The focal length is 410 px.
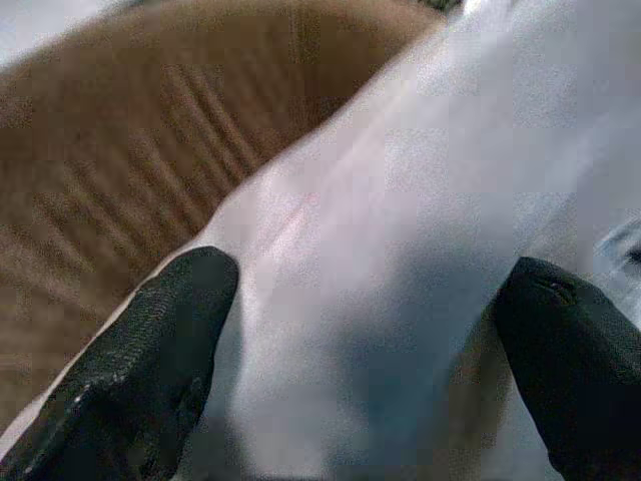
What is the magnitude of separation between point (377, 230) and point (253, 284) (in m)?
0.029

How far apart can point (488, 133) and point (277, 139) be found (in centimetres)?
45.1

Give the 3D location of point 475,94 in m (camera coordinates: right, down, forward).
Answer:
(0.031, -0.030, 0.083)

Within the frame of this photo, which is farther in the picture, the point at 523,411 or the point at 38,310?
the point at 38,310

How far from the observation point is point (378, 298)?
0.249 feet

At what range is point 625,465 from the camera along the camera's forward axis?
0.198ft

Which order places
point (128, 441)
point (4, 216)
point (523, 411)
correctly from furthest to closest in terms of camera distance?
point (4, 216)
point (523, 411)
point (128, 441)

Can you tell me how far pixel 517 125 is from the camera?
8.1 centimetres

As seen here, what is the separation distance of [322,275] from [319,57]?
17.35 inches

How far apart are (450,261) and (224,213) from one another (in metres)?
0.076

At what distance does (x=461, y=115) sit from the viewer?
0.272ft

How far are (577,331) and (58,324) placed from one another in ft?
1.764

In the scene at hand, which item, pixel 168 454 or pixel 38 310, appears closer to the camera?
pixel 168 454

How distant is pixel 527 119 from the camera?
8.1cm

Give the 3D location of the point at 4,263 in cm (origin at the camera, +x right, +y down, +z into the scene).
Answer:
(-34.3, 2.3, 43.5)

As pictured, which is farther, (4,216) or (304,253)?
(4,216)

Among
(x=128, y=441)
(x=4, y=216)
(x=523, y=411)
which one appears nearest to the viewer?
(x=128, y=441)

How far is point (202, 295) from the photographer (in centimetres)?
8.3

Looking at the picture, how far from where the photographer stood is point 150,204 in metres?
0.496

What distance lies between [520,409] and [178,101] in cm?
48.6

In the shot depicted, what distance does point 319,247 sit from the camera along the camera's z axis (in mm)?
85

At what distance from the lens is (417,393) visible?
0.259ft

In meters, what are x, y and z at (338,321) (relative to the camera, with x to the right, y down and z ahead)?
(0.003, 0.015, 0.078)
